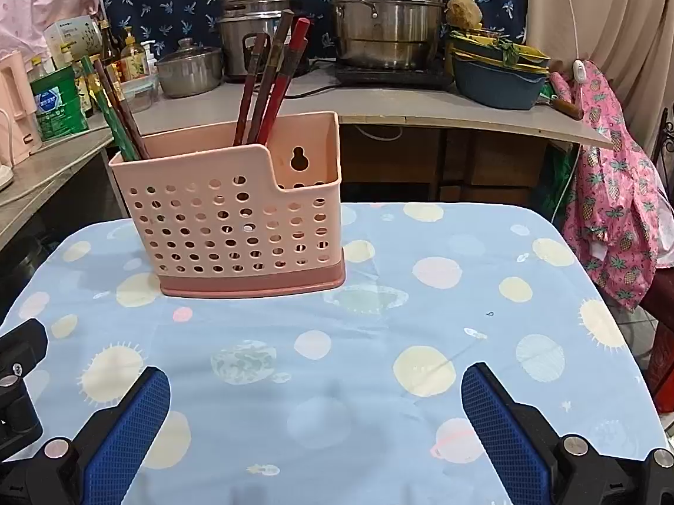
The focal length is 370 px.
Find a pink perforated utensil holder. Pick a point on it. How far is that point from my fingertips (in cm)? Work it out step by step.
Where the fingertips would meet: pixel (319, 370), depth: about 12.9 cm
Pink perforated utensil holder: pixel (247, 221), depth: about 28.5 cm
Forward = object depth - fingertip depth = 28.5 - 12.9 = 15.6 cm
Right of the fingertips: about -5.6 cm
Down from the fingertips: about -7.5 cm
Total distance = sqrt(forward^2 + right^2 + down^2) = sqrt(15.6^2 + (-5.6)^2 + (-7.5)^2) = 18.2 cm
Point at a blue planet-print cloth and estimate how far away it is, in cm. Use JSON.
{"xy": [315, 486], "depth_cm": 20.1}
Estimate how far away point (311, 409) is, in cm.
24.4
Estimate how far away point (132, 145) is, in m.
0.28
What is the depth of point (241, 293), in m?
0.33
